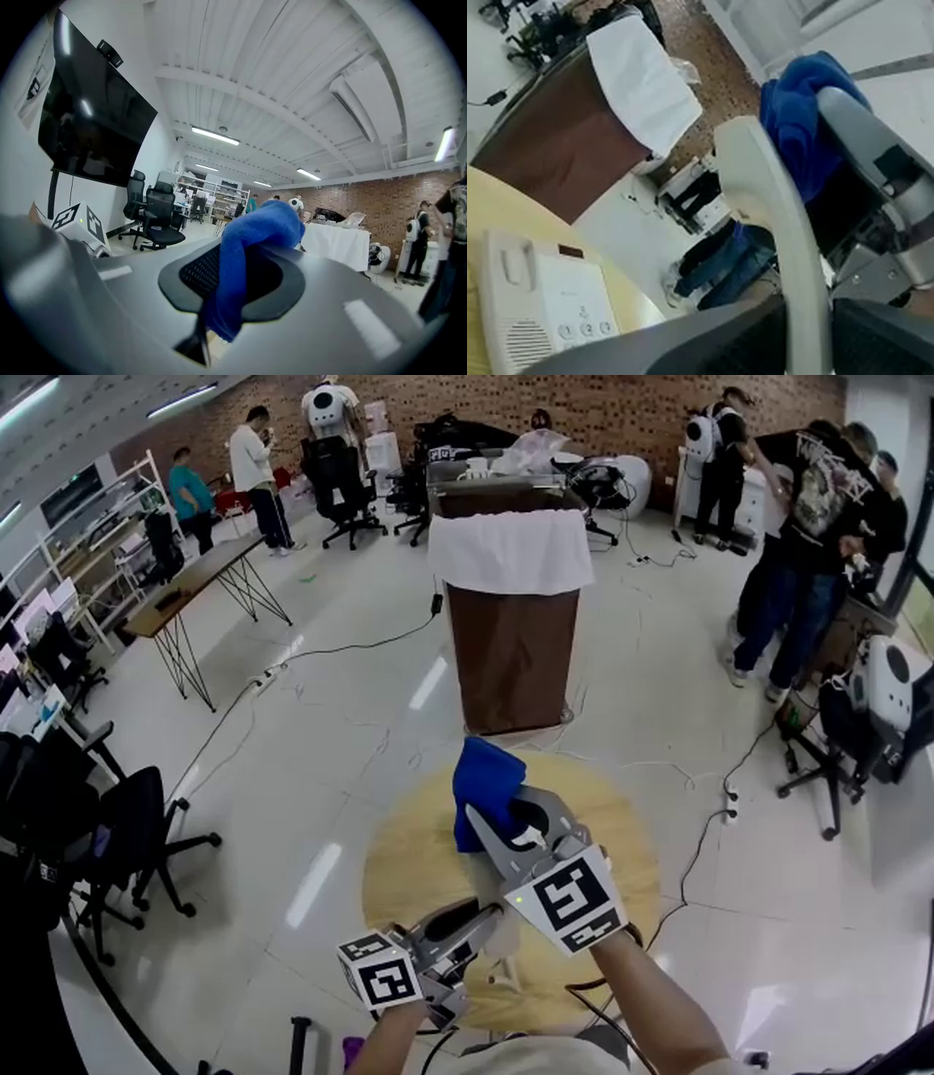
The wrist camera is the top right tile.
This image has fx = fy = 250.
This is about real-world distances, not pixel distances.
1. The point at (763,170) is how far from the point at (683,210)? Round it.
About 13 ft
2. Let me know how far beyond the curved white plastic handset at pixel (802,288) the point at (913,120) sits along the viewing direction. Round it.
About 6 ft
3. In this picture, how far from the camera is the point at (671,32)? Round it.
About 13 ft
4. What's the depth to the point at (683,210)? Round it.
About 13 ft
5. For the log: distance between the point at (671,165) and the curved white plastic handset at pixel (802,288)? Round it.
About 14 ft
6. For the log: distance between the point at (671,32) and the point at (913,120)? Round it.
About 13 ft
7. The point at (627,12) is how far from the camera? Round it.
About 4 ft
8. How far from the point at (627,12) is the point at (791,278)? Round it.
About 5 ft
